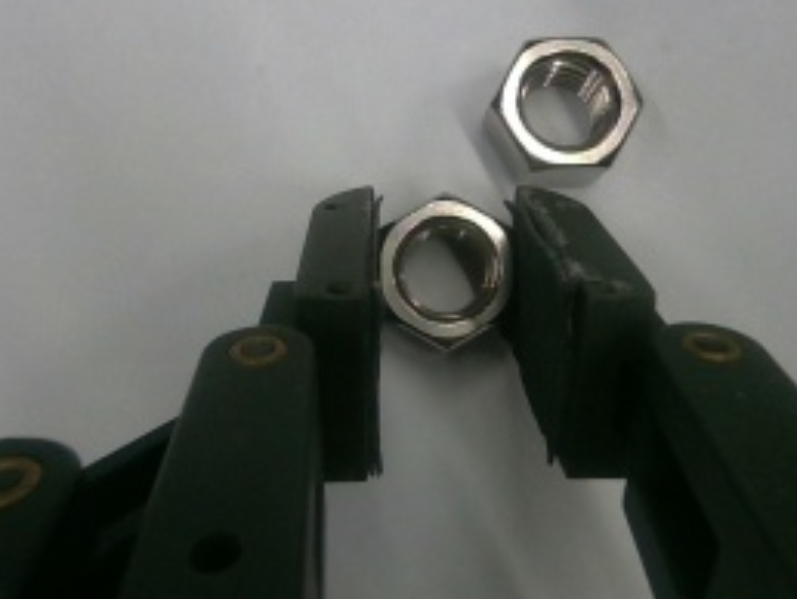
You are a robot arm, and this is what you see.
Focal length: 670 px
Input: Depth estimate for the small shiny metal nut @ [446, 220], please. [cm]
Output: 9.3 centimetres
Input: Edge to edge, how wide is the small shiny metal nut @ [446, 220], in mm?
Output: 18 millimetres
